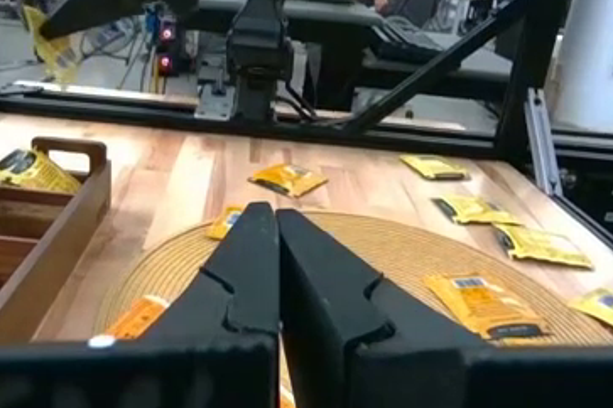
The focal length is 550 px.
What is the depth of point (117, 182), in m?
0.612
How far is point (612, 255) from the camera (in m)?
0.553
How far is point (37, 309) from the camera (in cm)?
38.3
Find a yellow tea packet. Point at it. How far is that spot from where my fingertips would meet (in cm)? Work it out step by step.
Where the fingertips would meet: pixel (281, 230), depth: about 11.0 cm
Yellow tea packet: pixel (532, 245), depth: about 55.5 cm
Ahead = object depth - fingertip depth = 55.5 - 11.0 = 44.5 cm
Right of the fingertips: about 29.8 cm
Down from the fingertips: about 9.4 cm
Distance = sqrt(ahead^2 + right^2 + down^2) = sqrt(44.5^2 + 29.8^2 + 9.4^2) = 54.4 cm
